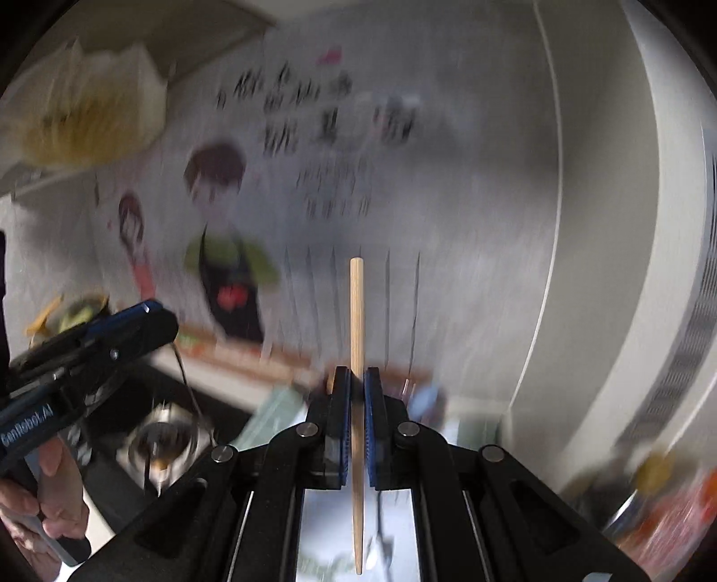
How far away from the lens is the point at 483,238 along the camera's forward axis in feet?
1.03

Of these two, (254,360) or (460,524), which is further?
(254,360)

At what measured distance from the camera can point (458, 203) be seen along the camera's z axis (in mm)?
306

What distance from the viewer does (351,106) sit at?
287 millimetres

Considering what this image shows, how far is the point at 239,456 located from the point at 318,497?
377 mm

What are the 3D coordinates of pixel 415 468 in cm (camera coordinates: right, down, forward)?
(1.7, 4.7, 6.8)

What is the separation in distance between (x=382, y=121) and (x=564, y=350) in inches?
13.45

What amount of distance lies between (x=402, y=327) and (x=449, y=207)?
0.618ft

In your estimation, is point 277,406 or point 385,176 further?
point 277,406

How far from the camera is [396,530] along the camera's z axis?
0.950ft

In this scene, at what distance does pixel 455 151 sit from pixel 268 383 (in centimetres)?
55.1

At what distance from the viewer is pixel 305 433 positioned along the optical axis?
7.7 cm

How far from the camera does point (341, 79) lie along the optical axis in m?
0.27

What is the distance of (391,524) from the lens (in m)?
0.30

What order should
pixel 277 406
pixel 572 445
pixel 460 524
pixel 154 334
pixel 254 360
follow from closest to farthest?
pixel 460 524 → pixel 154 334 → pixel 572 445 → pixel 277 406 → pixel 254 360

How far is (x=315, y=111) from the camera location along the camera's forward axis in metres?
0.30

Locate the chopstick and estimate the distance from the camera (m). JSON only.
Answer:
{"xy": [356, 314], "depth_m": 0.127}

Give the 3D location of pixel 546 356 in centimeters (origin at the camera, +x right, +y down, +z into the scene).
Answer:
(24.2, 6.7, 29.0)

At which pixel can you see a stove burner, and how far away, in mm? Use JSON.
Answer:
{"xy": [164, 441], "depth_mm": 383}
